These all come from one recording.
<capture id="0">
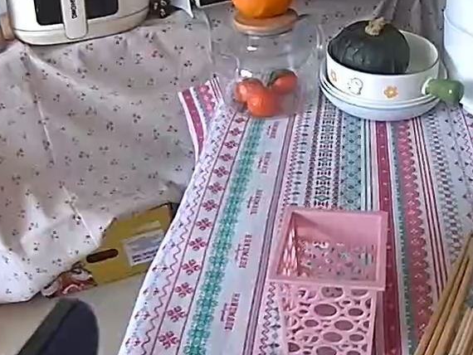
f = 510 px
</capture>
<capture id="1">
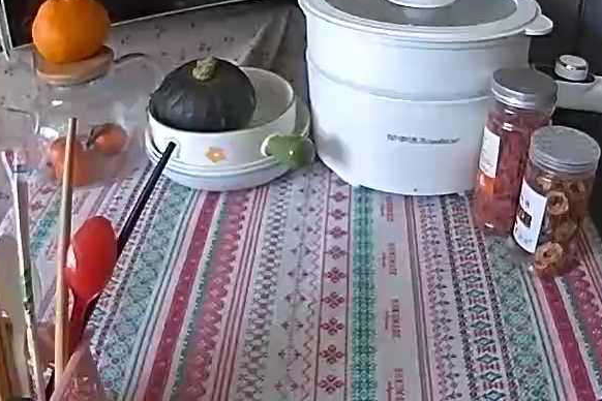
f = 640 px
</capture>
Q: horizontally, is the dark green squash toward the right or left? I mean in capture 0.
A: right
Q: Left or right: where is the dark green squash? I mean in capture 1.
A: left
